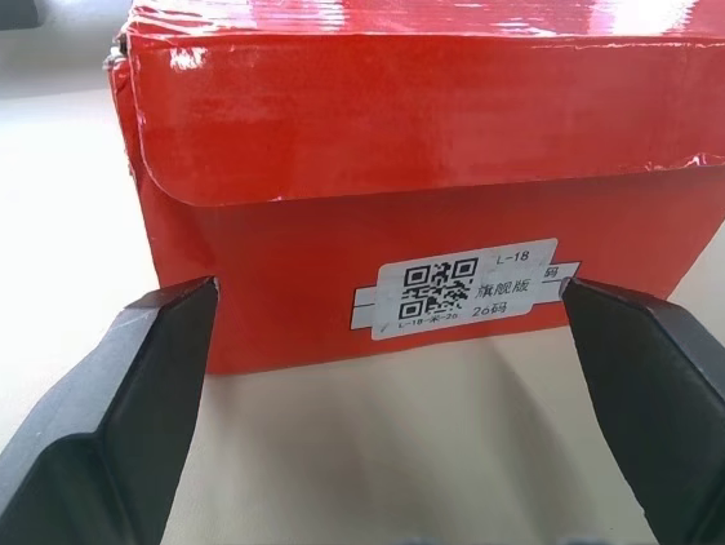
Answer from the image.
<question>Distance of the point at (34, 184) from the lens?</question>
<answer>0.184 meters</answer>
<question>Could you estimate how far the white label at pixel (465, 288) is from the camera?</question>
<answer>0.125 meters</answer>
<question>Depth to the point at (319, 492), please.</question>
<answer>0.110 meters</answer>
<question>Tell me the distance from the viewpoint to the point at (186, 512).</question>
<answer>0.105 meters</answer>
<question>The point at (307, 80) — depth?</question>
<answer>0.083 meters</answer>
<question>How far back from the lens is the point at (655, 163)?</question>
<answer>0.104 meters</answer>
<question>I'm checking: the point at (520, 521) further than 0.17 meters from the camera? (Y/N)</question>
<answer>N</answer>
